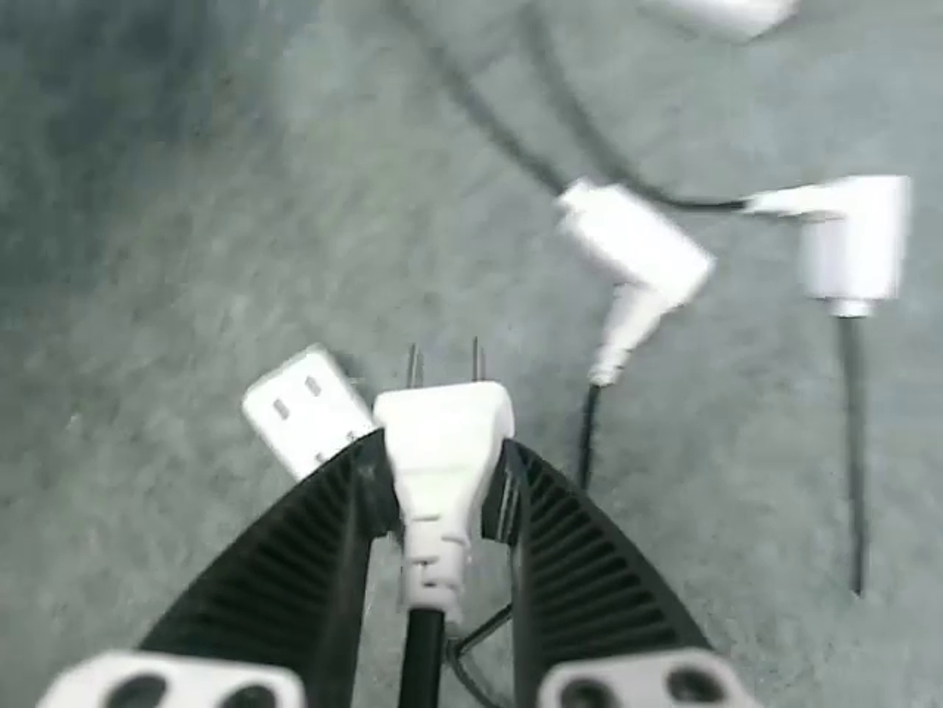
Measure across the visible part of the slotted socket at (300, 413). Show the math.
Physical size ≈ 3.4 cm
Edge pixels: (263, 440), (350, 380)
Size in pixels = √((350 - 263)² + (440 - 380)²) = 106 px
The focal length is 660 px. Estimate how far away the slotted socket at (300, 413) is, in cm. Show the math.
Depth = focal length × physical size / size in pixels = 660 × 3.4 / 106 = 21.2 cm
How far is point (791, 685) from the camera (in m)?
0.290
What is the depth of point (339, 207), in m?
0.224
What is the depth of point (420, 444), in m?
0.129
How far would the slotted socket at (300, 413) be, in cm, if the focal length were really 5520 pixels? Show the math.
Depth = focal length × physical size / size in pixels = 5520 × 3.4 / 106 = 177.1 cm
